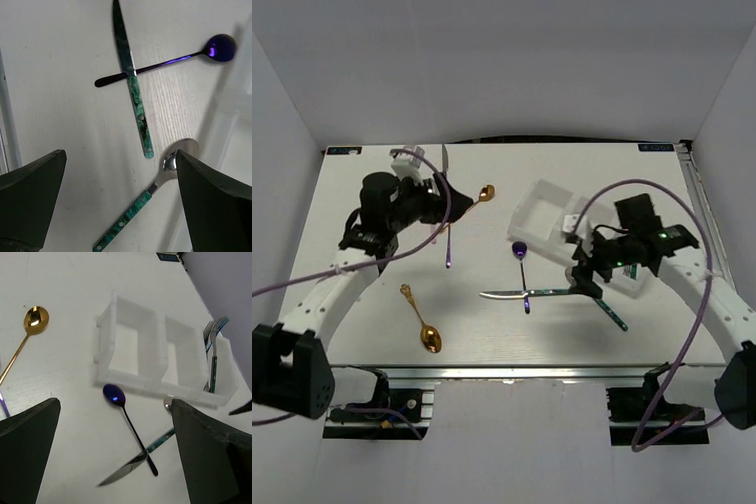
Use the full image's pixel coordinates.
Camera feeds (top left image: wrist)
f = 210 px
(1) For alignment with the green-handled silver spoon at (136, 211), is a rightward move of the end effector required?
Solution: yes
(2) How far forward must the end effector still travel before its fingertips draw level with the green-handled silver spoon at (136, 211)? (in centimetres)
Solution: 1.6
